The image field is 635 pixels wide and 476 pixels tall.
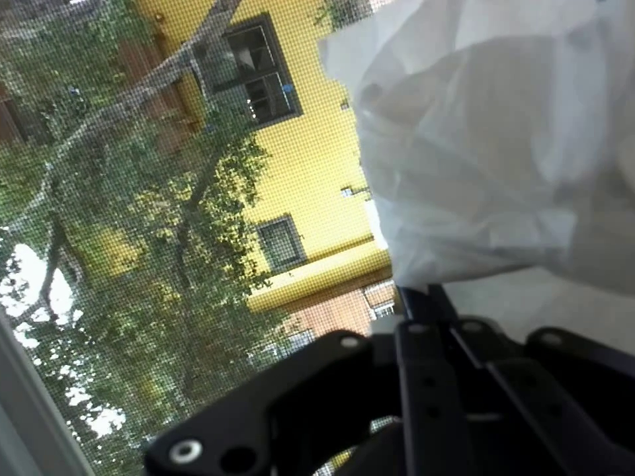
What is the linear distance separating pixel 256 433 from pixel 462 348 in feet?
0.180

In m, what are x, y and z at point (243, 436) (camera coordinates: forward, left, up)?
(0.084, 0.013, -0.034)

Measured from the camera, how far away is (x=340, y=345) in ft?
0.375

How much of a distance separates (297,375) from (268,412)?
0.013 m

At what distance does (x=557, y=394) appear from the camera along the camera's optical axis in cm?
8.9

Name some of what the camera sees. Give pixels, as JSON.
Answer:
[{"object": "window", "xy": [137, 265]}, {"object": "napkin", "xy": [528, 151]}]

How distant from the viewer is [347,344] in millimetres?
114

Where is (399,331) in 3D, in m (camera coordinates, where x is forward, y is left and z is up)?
(0.121, -0.020, -0.023)

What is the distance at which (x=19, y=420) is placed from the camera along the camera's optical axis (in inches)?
8.48

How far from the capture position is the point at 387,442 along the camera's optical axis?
8.6 cm

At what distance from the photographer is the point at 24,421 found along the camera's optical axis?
0.216m

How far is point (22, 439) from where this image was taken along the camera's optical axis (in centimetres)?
21.7

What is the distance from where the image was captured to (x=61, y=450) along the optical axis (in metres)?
0.226

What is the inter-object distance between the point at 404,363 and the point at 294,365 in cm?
2.4
